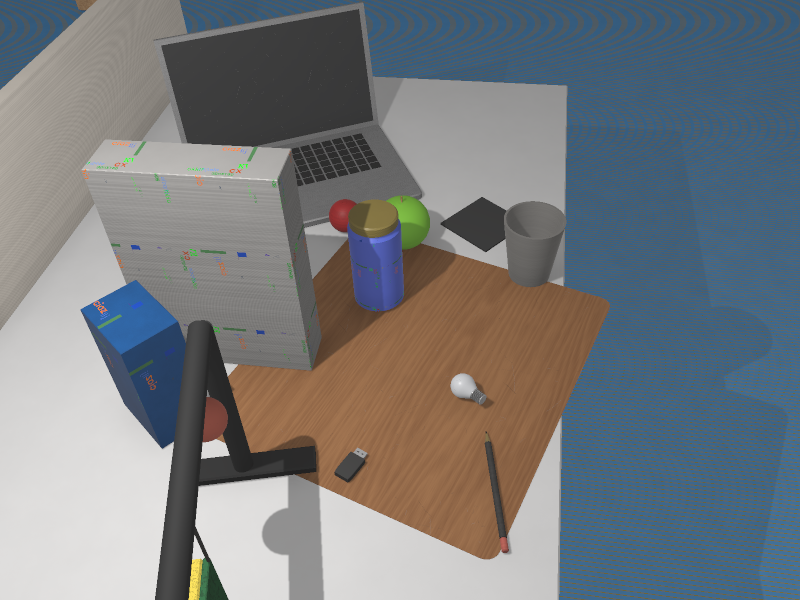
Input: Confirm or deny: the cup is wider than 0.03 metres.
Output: Yes.
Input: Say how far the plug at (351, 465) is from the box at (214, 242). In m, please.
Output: A string stretched from the plug at (351, 465) to the box at (214, 242) would measure 0.289 metres.
